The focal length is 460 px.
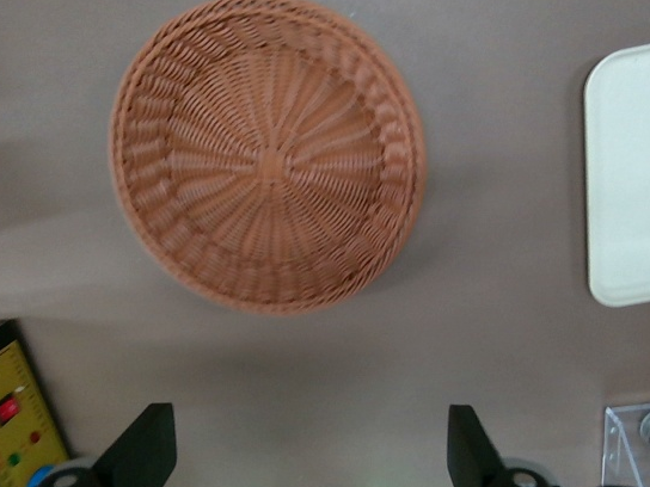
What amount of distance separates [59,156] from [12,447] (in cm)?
33.0

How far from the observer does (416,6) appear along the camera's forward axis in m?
0.43

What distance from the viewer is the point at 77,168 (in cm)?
50.4

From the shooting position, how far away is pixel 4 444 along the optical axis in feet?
1.71

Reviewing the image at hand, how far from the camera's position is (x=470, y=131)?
0.46 meters

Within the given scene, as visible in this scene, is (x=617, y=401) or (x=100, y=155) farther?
(x=617, y=401)

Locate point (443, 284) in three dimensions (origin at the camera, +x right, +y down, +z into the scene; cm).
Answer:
(13.4, 4.6, 51.3)

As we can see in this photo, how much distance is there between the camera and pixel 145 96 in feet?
1.43

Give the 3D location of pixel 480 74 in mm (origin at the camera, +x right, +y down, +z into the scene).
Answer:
(150, -163, 444)

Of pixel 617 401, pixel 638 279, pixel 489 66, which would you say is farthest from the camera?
pixel 617 401

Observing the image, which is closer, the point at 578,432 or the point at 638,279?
the point at 638,279

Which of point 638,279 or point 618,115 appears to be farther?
point 638,279

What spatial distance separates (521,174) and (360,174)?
0.548ft

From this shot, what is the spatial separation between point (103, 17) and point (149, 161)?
13.9 centimetres

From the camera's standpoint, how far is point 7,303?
22.10 inches

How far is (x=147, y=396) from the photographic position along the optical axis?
1.934 ft

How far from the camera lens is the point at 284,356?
556mm

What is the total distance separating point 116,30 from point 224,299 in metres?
0.28

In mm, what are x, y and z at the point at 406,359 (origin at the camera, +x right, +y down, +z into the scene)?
(98, 140, 546)

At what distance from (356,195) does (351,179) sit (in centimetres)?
1.7

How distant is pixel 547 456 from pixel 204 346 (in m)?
0.46

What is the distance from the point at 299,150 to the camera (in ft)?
1.53

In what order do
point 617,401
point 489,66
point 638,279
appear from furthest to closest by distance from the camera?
point 617,401 > point 638,279 > point 489,66
